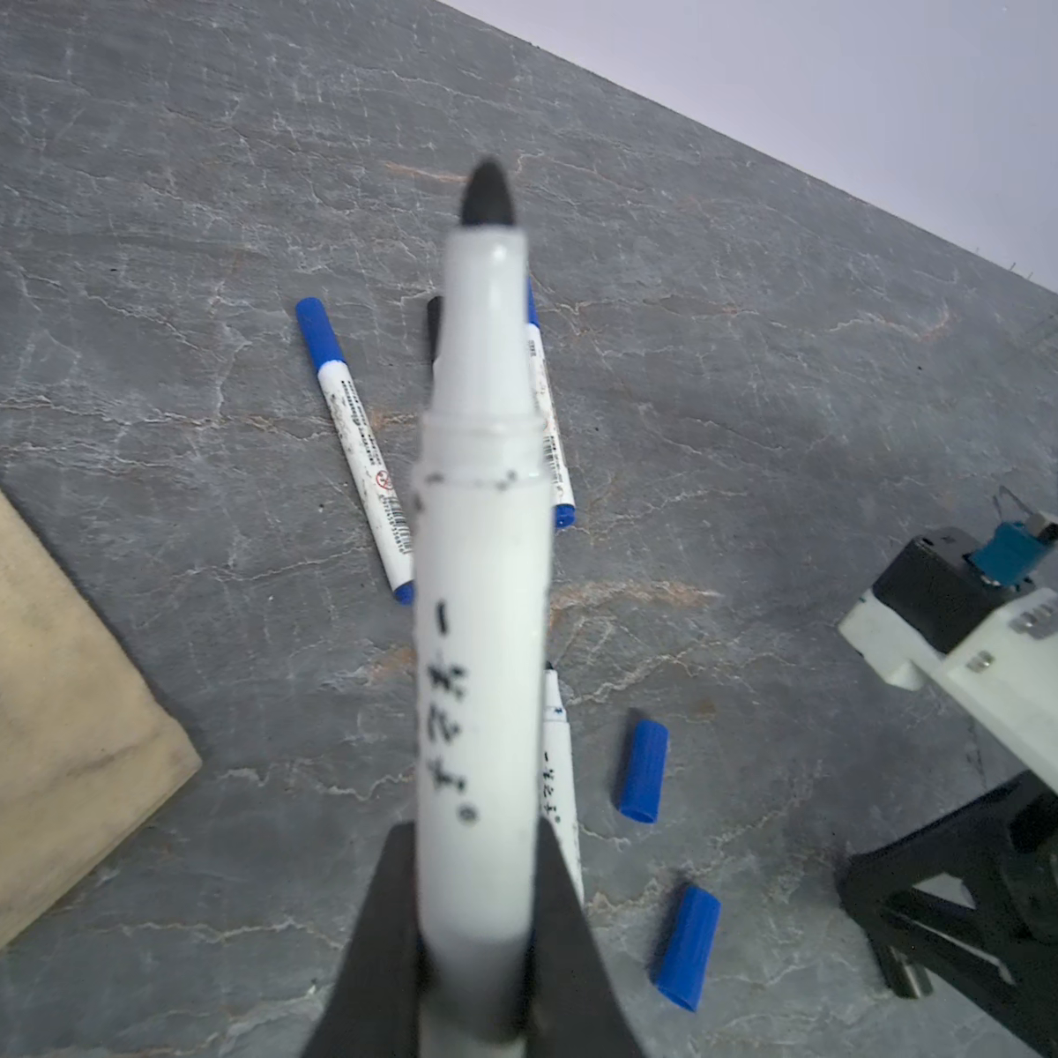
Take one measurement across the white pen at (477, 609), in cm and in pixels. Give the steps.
Actual span ≈ 1.2 cm
Edge pixels: (415, 610), (547, 608)
Apparent span = √((547 − 415)² + (610 − 608)²) = 132 px
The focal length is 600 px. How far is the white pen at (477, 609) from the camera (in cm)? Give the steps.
Distance = focal length × actual span / apparent span = 600 × 1.2 / 132 = 5.5 cm
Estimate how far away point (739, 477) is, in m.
0.33
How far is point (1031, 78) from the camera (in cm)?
47.0
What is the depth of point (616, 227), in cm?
39.1
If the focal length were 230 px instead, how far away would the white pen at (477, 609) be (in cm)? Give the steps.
Distance = focal length × actual span / apparent span = 230 × 1.2 / 132 = 2.1 cm
